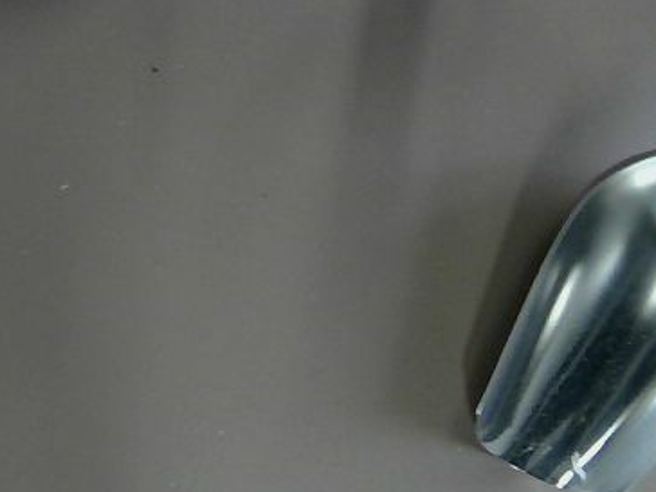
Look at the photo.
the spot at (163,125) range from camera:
31cm
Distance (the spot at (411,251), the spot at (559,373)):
7cm
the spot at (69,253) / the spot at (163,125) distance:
6cm
